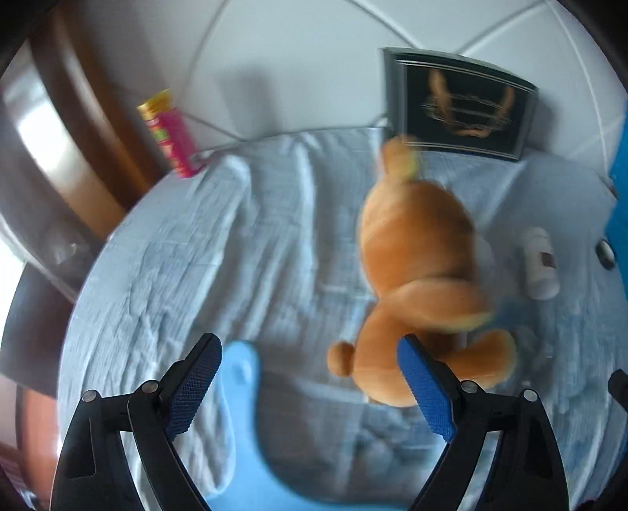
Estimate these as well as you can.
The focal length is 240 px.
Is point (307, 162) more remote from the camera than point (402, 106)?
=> yes
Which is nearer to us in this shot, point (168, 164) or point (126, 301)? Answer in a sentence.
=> Between point (168, 164) and point (126, 301), the one closer to the camera is point (126, 301).
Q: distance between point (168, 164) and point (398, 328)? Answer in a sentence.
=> The 3D distance between point (168, 164) and point (398, 328) comes to 712 mm.
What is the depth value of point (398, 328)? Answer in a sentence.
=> From where the picture was taken, point (398, 328) is about 129 mm away.
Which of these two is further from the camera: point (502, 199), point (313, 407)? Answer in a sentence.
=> Measured from the camera, the farther of point (502, 199) and point (313, 407) is point (502, 199).
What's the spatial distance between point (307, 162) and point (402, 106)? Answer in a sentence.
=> The distance separating point (307, 162) and point (402, 106) is roughly 189 mm.
